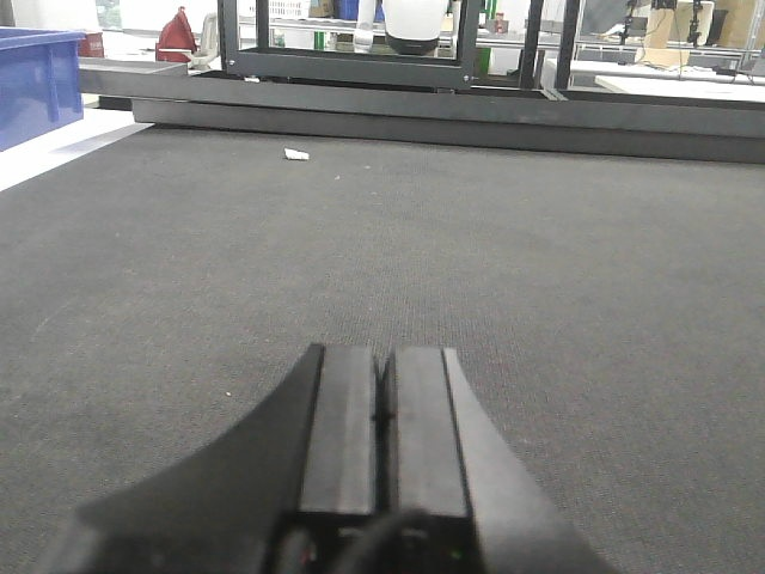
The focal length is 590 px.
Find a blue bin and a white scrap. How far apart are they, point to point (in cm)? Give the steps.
Blue bin: pixel (36, 84), depth ≈ 85.7 cm
White scrap: pixel (295, 154), depth ≈ 84.9 cm
Offset across the image ≈ 38.7 cm
Depth offset = 85.7 - 84.9 = 0.8 cm
Distance = sqrt(offset across the image^2 + depth offset^2) = sqrt(38.7^2 + 0.8^2) = 38.7 cm
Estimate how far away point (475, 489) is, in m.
0.077
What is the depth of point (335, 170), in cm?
80.4
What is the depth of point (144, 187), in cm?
69.6
